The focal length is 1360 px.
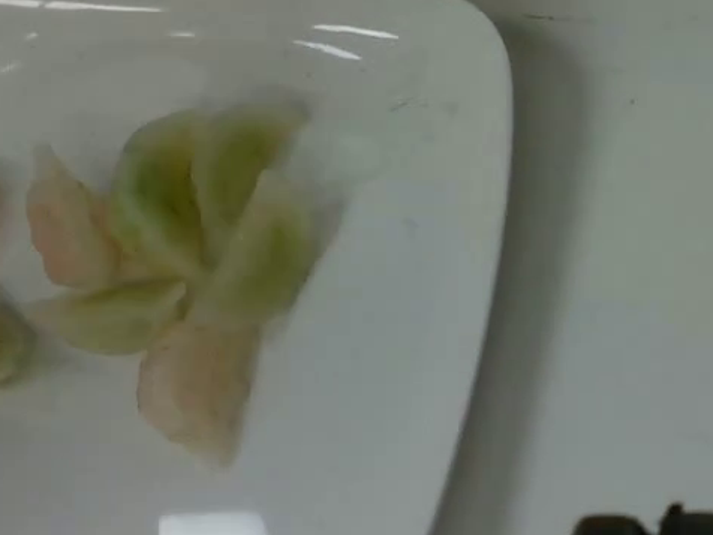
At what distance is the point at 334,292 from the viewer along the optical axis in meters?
0.415

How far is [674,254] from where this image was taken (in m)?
0.383

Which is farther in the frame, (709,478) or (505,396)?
(505,396)

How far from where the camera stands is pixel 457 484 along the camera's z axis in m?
0.383

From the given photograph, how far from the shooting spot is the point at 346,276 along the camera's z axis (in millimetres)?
415

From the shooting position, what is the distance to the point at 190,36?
46.3 centimetres

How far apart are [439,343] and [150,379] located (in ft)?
0.287

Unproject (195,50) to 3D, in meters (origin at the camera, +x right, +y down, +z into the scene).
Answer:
(-0.051, -0.071, 0.461)

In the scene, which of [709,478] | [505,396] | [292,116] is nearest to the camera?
[709,478]

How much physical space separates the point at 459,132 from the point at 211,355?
98 mm

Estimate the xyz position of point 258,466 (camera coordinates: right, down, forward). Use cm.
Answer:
(-2.8, 5.8, 40.5)

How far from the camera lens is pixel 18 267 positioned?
458mm

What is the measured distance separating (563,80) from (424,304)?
3.29 inches

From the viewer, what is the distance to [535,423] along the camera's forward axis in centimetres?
38.1

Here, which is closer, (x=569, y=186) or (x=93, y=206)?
(x=569, y=186)

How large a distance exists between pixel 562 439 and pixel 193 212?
13.4 cm

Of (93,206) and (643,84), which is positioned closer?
(643,84)

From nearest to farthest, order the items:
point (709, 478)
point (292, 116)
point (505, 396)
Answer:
1. point (709, 478)
2. point (505, 396)
3. point (292, 116)

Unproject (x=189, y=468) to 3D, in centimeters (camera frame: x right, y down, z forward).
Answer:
(-4.8, 5.9, 41.3)

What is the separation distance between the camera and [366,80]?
432 millimetres

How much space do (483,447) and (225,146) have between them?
127 mm

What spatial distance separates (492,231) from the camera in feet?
1.268

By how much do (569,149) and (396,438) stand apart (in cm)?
10.1
